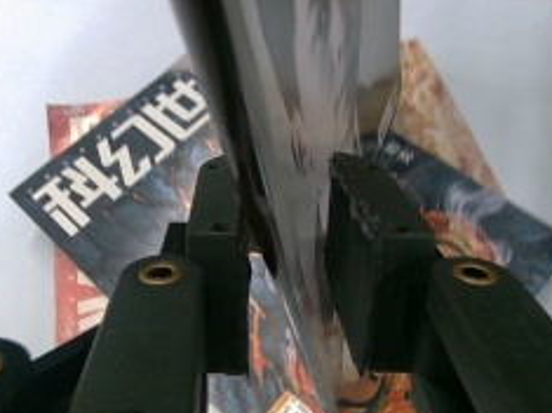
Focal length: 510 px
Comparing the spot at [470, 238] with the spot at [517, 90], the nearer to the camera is the spot at [470, 238].
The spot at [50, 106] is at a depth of 33.0 centimetres.
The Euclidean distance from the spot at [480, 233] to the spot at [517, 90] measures 14.6 centimetres.
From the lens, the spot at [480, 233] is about 27.6 centimetres away.
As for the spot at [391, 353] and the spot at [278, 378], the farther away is the spot at [278, 378].
